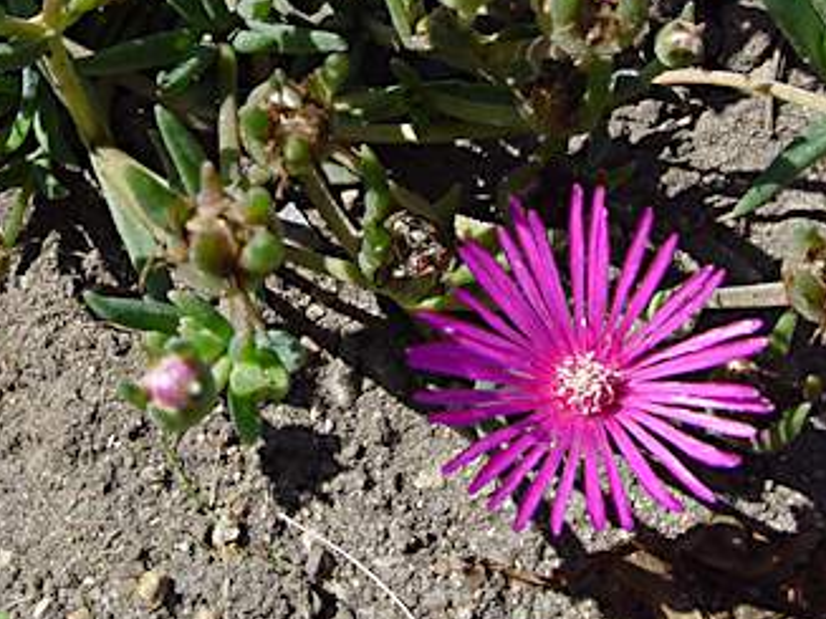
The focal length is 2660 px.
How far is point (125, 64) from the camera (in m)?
0.37
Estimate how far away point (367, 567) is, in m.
0.38
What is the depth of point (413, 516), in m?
0.38
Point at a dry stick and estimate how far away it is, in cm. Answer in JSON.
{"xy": [748, 87], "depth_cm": 36.0}
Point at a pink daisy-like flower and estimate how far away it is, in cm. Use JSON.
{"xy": [587, 372], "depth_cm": 34.4}
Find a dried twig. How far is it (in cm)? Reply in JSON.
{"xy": [375, 582], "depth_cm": 37.3}
